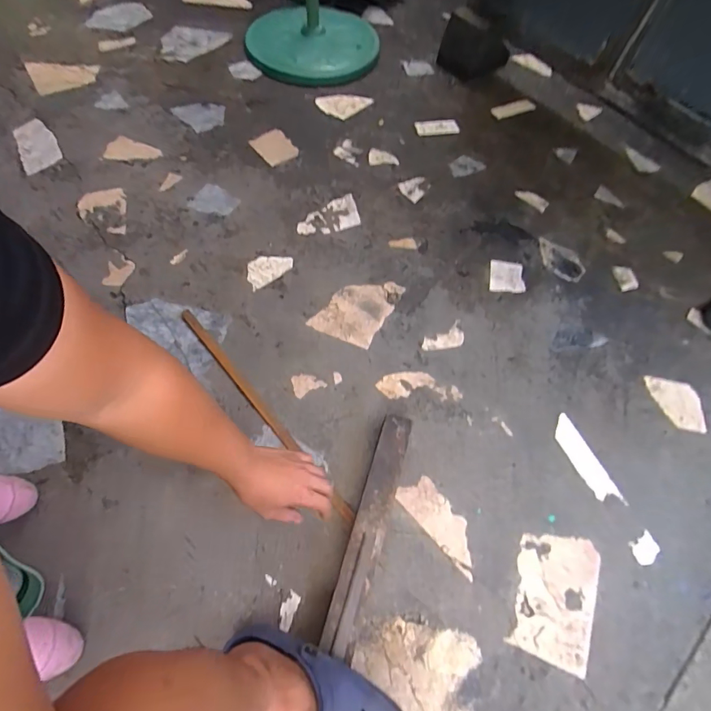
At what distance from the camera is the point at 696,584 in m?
0.66

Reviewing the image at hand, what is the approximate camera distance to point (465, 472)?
730 millimetres

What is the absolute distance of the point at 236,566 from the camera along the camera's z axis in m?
0.64

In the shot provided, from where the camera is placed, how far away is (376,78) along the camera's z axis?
1340 mm

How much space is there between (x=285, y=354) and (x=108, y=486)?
36.9cm

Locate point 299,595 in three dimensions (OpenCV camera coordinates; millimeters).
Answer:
(-82, 352, 625)

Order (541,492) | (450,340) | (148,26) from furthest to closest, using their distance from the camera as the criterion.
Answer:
(148,26) → (450,340) → (541,492)

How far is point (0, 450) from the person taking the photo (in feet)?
2.32

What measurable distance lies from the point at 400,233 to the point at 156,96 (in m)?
0.86

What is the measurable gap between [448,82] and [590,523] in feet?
4.18

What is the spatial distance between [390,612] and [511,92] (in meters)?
1.45

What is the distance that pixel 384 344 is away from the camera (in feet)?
2.78

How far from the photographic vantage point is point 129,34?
134.0 centimetres

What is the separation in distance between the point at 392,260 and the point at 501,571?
0.64 m

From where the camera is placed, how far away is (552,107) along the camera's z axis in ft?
4.31

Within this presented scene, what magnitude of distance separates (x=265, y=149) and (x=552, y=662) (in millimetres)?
1216

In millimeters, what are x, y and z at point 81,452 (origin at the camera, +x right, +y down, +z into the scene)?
(-458, 163, 711)

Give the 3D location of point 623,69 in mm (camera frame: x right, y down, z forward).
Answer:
(687, -732, 1090)

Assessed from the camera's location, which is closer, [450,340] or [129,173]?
[450,340]

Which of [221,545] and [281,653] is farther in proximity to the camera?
[221,545]

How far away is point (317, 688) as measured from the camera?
1.597 ft

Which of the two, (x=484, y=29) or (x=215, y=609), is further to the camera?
(x=484, y=29)

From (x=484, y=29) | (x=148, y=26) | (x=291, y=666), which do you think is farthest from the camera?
(x=148, y=26)
